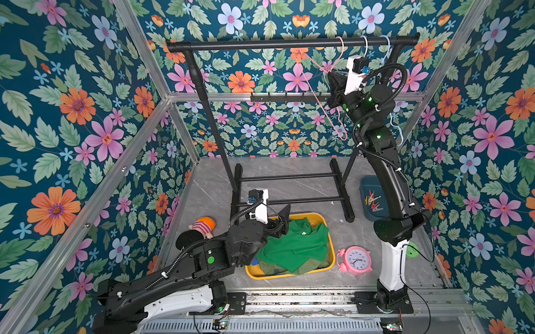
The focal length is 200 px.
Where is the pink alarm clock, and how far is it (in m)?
(350, 260), 0.831 m
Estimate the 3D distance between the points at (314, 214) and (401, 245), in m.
0.39
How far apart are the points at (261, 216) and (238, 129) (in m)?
0.70
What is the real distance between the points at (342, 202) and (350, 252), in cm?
25.0
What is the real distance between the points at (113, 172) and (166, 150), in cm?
36.8
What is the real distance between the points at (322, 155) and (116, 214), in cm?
101.6
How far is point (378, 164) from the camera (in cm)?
53.7
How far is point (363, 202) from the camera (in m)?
1.01
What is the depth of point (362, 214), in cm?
99.0
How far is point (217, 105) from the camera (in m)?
1.00
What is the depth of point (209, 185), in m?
1.11
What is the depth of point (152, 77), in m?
0.86
